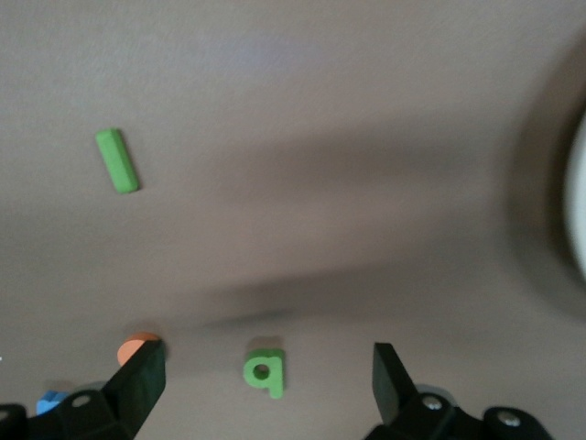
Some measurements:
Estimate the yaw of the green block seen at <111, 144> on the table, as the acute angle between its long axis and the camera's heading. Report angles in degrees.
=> 11°
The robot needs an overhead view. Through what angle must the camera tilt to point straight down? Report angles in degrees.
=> 16°
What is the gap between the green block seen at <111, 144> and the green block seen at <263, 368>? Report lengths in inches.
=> 4.5 in
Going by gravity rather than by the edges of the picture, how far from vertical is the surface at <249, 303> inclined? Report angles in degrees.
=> 90°
